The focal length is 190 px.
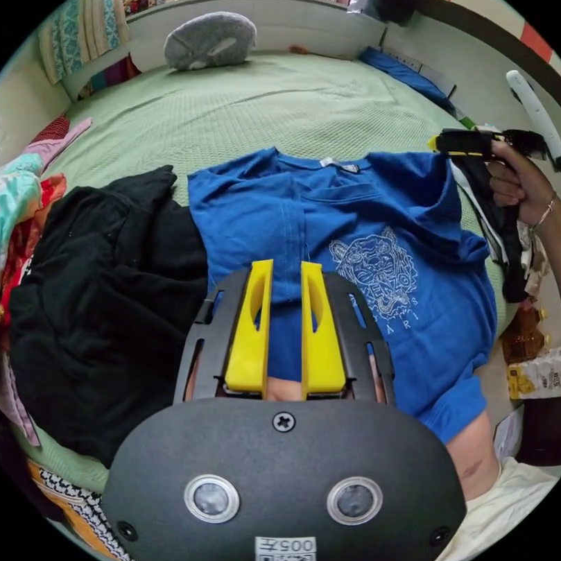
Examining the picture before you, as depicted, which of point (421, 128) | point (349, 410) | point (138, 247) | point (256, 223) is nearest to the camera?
point (349, 410)

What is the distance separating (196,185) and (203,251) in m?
0.108

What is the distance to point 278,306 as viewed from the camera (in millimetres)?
221

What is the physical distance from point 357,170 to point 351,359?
333 mm

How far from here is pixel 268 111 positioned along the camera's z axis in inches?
14.05

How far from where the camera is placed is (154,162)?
0.283 metres

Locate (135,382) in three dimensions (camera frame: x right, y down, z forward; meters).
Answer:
(-0.159, 0.112, 0.161)

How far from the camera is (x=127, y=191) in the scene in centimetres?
22.3

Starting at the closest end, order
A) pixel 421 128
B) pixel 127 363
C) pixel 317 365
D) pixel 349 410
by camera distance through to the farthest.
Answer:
1. pixel 349 410
2. pixel 317 365
3. pixel 127 363
4. pixel 421 128

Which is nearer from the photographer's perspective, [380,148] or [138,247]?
[138,247]

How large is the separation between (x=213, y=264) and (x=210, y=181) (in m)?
0.133

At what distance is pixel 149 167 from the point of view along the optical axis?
27.8 cm

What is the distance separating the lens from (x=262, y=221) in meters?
0.243

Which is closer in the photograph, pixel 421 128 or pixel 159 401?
pixel 159 401

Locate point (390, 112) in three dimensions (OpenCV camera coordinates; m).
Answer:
(0.363, -0.557, 0.427)

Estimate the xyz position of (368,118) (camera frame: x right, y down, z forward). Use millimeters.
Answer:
(240, -446, 384)

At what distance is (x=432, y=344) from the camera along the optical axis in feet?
0.718

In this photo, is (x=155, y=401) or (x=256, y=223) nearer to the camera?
(x=155, y=401)

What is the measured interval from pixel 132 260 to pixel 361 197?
0.311m

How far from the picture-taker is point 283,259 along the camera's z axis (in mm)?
234

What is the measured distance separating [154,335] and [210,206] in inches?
6.81

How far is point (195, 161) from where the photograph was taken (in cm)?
28.3

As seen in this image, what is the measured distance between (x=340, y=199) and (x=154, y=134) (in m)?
0.450
